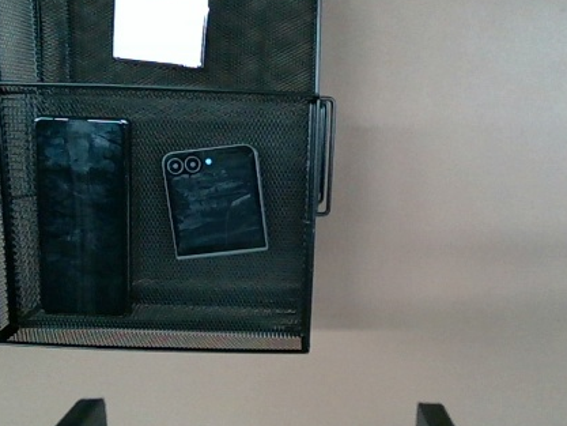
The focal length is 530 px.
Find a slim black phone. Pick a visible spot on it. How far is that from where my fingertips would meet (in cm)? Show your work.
Where the fingertips would meet: pixel (266, 415), depth ≈ 16.4 cm
Slim black phone: pixel (82, 161), depth ≈ 45.1 cm
Ahead = object depth − fingertip depth = 45.1 − 16.4 = 28.7 cm
Right of the fingertips ≈ -17.7 cm
Down from the fingertips ≈ -11.4 cm
Straight-line distance = √(ahead² + right² + down²) = √(28.7² + (-17.7)² + (-11.4)²) = 35.6 cm
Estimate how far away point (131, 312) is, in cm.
48.8
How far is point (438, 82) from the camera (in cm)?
52.6
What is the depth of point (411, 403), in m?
0.591
